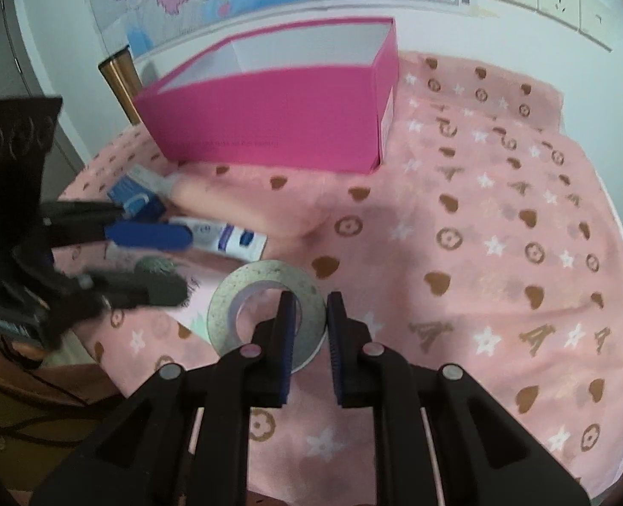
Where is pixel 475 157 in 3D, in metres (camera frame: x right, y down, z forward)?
(0.169, -0.095, 0.217)

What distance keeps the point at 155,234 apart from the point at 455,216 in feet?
0.70

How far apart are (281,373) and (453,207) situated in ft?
0.61

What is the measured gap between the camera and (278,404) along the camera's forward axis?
6.8 centimetres

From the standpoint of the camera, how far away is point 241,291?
0.13 m

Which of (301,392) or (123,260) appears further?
(123,260)

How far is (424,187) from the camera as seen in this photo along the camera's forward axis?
206mm

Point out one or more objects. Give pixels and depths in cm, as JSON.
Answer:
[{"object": "open pink box", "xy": [278, 111], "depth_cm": 19.6}, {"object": "pink patterned cloth", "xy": [491, 239], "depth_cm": 16.6}, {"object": "bronze flask", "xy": [120, 82], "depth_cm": 36.6}]

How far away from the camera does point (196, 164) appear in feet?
0.95

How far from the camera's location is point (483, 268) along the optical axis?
15.5cm

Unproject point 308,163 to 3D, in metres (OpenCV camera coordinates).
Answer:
(-0.003, -0.085, 0.240)

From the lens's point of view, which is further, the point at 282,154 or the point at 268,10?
the point at 268,10

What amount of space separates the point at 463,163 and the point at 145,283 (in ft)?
0.88

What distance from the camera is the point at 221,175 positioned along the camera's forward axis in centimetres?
26.6

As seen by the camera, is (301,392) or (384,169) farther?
(384,169)

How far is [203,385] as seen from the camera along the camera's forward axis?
0.218ft

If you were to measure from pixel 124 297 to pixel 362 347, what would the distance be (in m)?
0.10

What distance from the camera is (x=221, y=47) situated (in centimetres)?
32.6
